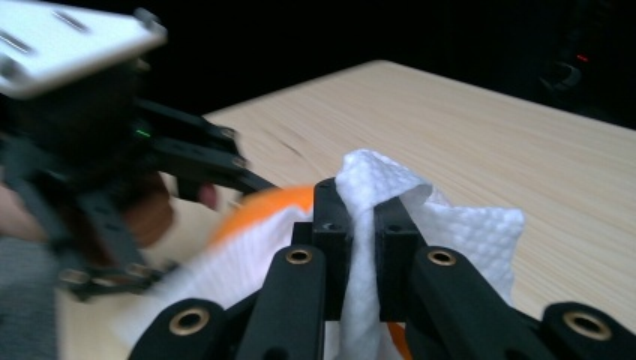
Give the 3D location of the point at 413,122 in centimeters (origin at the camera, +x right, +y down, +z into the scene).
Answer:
(13.2, -8.0, 45.0)

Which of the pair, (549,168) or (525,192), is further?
(549,168)

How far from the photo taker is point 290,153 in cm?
40.6

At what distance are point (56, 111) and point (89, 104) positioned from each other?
0.01 metres

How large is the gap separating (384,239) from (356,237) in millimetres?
11

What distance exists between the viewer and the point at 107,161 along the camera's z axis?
157 mm

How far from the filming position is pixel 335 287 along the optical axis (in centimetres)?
7.7

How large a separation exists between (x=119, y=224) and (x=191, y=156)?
0.05 metres

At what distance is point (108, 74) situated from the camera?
0.475 ft

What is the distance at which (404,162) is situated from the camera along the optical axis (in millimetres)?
372

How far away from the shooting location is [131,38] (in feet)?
0.46

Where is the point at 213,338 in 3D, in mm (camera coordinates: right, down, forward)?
(-16, 24, 50)

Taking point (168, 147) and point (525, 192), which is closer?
point (168, 147)

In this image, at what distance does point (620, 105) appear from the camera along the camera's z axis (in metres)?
1.42

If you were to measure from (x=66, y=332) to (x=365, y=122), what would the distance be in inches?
15.24

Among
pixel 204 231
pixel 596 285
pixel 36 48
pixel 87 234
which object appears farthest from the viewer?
pixel 204 231

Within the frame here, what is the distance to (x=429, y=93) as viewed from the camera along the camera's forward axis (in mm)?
524
